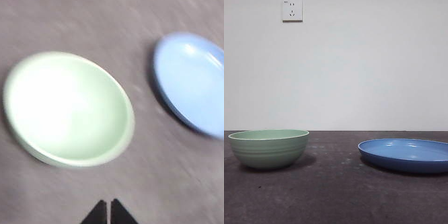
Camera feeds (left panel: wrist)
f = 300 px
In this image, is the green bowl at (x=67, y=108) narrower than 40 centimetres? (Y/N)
Y.
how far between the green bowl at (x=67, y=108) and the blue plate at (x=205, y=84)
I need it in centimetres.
26.2 centimetres.
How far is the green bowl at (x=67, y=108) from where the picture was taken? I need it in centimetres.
38.2 centimetres.
